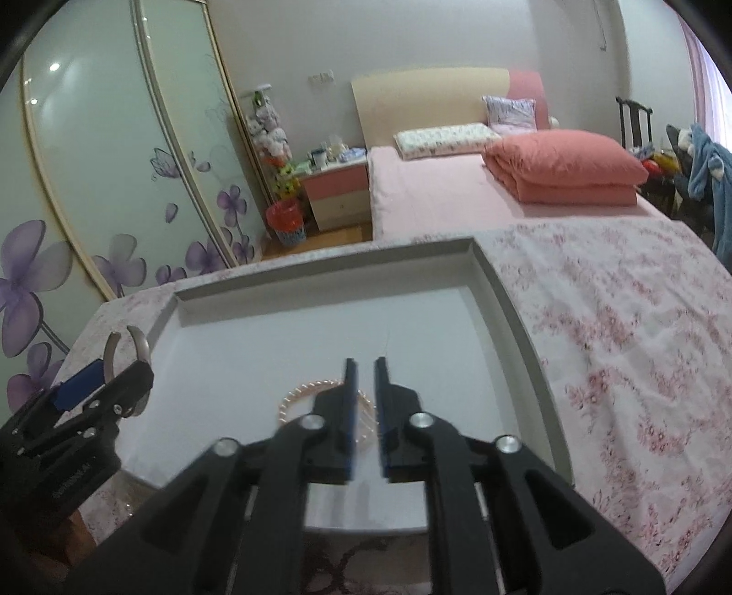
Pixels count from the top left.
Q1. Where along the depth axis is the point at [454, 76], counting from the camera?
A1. 145.1 cm

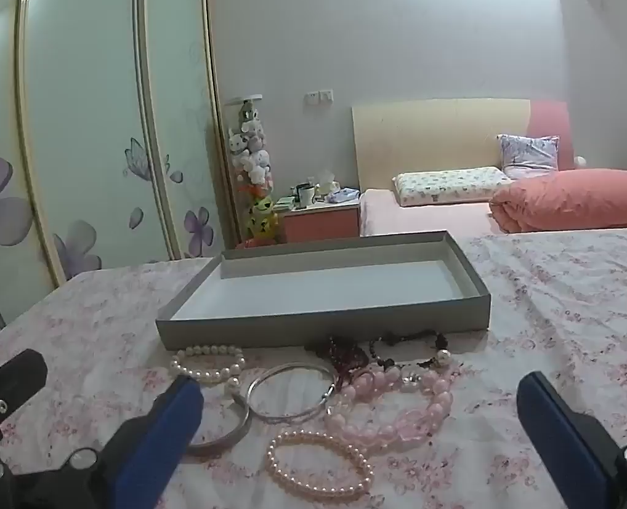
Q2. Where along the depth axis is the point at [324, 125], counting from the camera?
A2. 235.6 cm

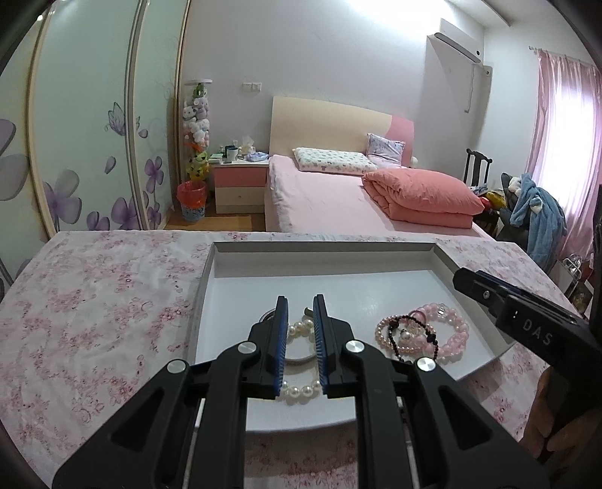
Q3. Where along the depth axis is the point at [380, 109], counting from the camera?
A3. 195.4 cm

